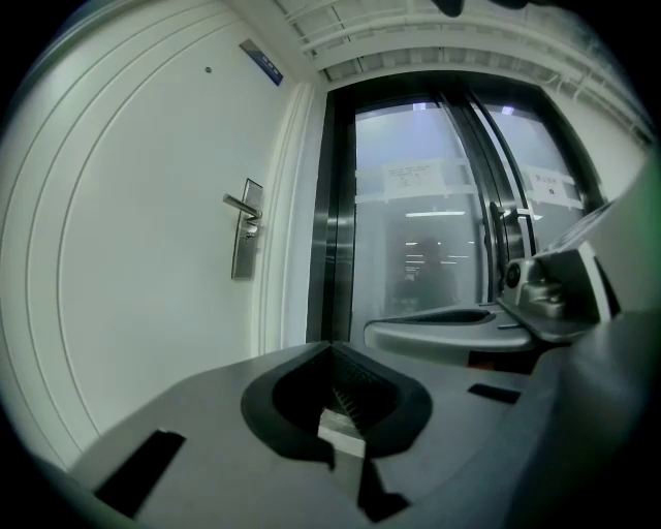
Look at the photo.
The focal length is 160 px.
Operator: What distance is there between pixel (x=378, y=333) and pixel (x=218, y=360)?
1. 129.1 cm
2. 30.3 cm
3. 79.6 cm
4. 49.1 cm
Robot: 4
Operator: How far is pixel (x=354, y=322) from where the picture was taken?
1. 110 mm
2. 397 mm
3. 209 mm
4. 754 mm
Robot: 4
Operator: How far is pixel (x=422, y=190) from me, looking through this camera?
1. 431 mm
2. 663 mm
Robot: 2
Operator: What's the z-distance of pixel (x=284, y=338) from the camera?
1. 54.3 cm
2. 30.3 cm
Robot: 1
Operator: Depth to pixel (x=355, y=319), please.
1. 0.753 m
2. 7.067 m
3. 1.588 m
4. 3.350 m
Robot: 1
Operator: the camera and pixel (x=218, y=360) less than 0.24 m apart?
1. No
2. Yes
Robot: 1
